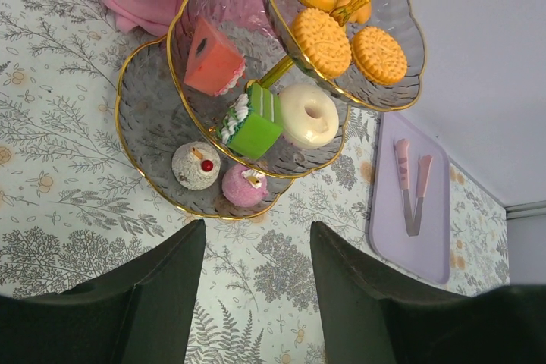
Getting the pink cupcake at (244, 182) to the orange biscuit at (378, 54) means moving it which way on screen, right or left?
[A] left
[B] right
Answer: B
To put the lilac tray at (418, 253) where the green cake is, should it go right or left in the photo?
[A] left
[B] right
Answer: A
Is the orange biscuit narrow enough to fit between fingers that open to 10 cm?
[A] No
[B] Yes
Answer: B
